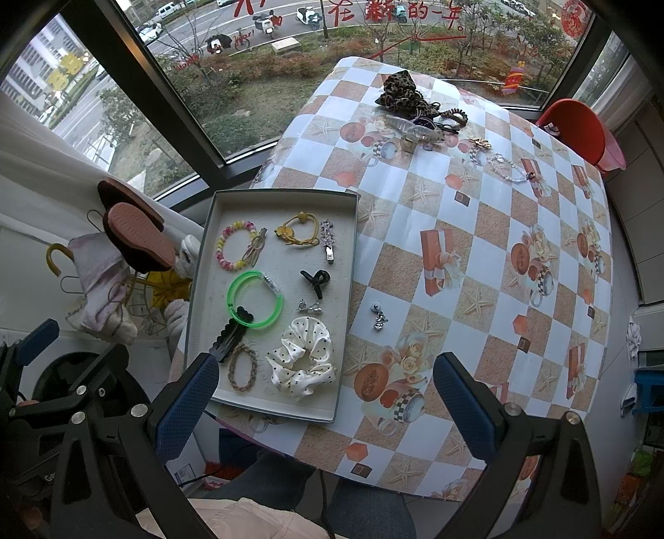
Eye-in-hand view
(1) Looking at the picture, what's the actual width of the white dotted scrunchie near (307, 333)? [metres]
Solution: 0.075 metres
